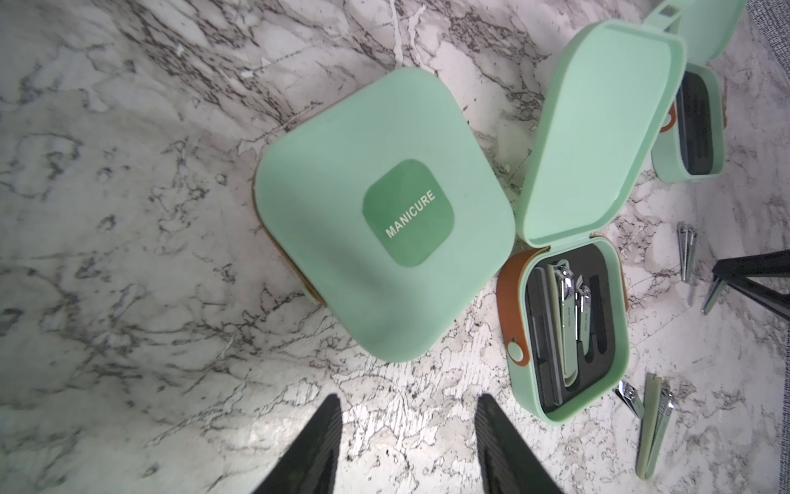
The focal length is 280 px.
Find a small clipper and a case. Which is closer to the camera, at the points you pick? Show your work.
Small clipper: pixel (582, 289), depth ≈ 19.4 cm
Case: pixel (689, 160), depth ≈ 26.3 cm
Depths: 19.4 < 26.3
Answer: small clipper
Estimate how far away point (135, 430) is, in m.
0.105
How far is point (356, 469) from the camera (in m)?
0.140
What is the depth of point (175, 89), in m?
0.111
